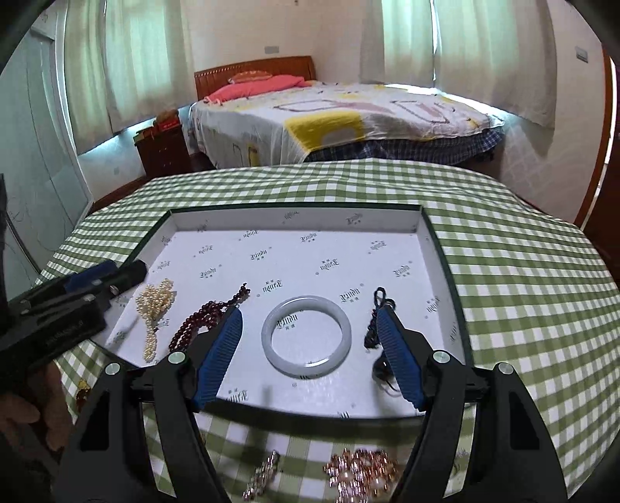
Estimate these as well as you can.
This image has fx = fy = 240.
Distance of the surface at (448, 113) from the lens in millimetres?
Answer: 864
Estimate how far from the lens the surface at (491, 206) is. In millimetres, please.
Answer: 294
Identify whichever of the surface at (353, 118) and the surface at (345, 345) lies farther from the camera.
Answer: surface at (353, 118)
